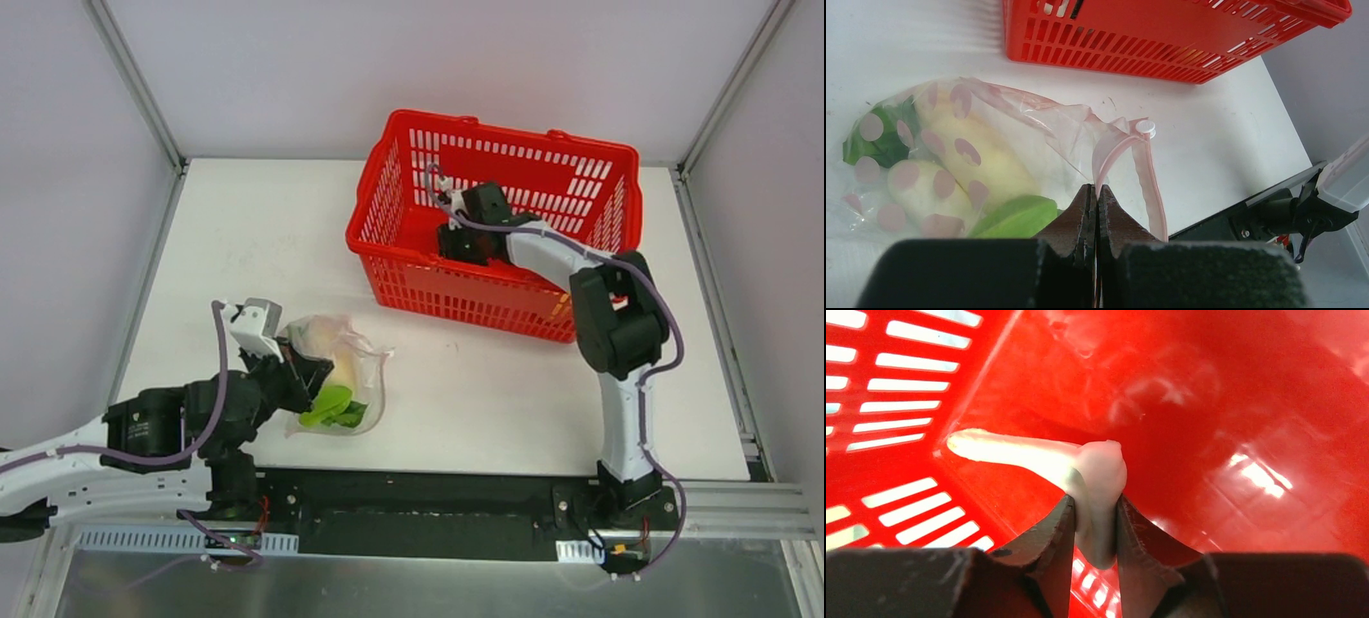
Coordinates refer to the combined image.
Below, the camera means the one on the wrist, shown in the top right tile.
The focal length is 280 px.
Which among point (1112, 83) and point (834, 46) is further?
point (1112, 83)

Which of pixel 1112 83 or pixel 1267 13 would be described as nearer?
pixel 1267 13

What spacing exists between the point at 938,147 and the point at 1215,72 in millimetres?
459

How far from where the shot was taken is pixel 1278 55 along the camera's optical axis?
0.705 metres

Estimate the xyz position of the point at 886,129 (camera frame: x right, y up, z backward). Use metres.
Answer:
(-0.230, 0.031, -0.293)

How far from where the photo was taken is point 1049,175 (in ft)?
1.042

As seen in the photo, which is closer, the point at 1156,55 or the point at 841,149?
the point at 841,149

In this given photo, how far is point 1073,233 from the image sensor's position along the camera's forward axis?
0.083 m

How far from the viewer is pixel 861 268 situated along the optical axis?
280mm

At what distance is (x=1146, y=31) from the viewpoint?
359mm

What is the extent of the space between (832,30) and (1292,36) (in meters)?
0.597

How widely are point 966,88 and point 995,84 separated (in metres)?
0.046

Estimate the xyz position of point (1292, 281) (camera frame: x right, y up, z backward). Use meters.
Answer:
(0.022, -0.014, -0.032)

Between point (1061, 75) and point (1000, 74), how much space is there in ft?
0.307

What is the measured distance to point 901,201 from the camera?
0.276 m

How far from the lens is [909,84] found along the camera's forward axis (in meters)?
0.343

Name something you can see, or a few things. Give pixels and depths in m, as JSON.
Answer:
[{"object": "zip-top bag", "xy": [1018, 122], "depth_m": 0.323}]

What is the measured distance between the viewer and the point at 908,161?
11.25 inches
